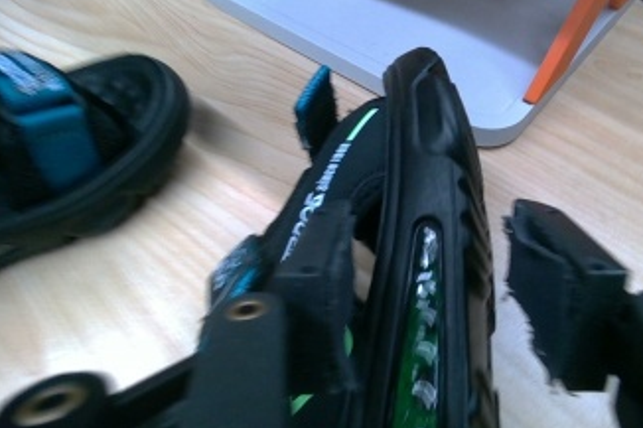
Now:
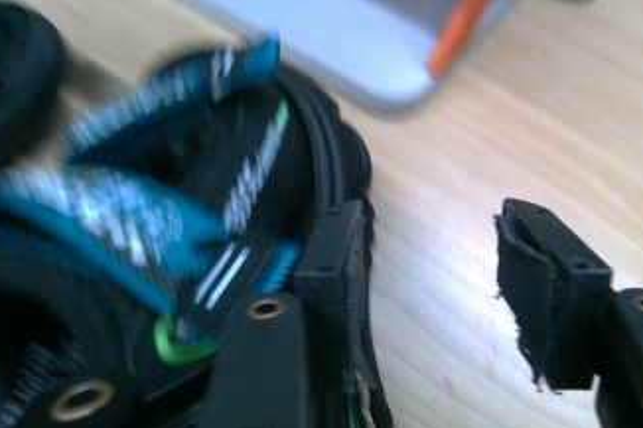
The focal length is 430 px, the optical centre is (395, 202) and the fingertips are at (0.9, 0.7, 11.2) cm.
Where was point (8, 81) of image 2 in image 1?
[141, 128]
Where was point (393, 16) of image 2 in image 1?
[489, 48]
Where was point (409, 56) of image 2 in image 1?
[507, 88]
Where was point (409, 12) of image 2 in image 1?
[506, 44]
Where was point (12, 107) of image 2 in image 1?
[145, 151]
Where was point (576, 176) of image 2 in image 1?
out of view
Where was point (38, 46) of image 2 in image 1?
[167, 96]
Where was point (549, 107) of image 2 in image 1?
out of view
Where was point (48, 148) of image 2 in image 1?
[178, 194]
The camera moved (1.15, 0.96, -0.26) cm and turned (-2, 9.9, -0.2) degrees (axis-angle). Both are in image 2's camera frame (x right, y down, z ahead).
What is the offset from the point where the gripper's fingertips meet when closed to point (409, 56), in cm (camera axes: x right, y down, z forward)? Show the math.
Same point in image 1: (507, 88)
Lens distortion: small
Without the rotation = (507, 88) rotated by (2, -9.9, 0.2) degrees = (431, 76)
Disparity in x = 431 - 409 = 22 px
Pixels from centre = 431 - 395 = 36 px
Depth = (focal length × move right - pixels from centre × move ahead) / disparity = (430 × 1.15 - 36 × (-0.26)) / 22 = (494.5 - (-9.36)) / 22 = 503.86 / 22 = 22.9 cm
Right of the camera = (x - centre x) × depth / focal length = (409 - 395) × 22.9 / 430 = 0.7 cm
Down from the camera = (y - centre y) × depth / focal length = (56 - 202) × 22.9 / 430 = -7.8 cm
From the fingertips = (right, down, depth) - fingertips = (0.7, -7.8, 22.9) - (0.9, 0.7, 11.2) = (-0.2, -8.5, 11.7) cm
Between the fingers? no
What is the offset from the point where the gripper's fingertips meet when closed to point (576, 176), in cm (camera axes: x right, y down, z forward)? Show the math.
Same point in image 1: out of view, so can't triangulate
Estimated depth ≈ 22.4 cm
Right of the camera = (x - centre x) × depth / focal length = (576 - 395) × 22.4 / 430 = 9.4 cm
Down from the camera = (y - centre y) × depth / focal length = (176 - 202) × 22.4 / 430 = -1.4 cm
From the fingertips = (right, down, depth) - fingertips = (9.4, -1.4, 22.4) - (0.9, 0.7, 11.2) = (8.5, -2.1, 11.2) cm
Between the fingers? no
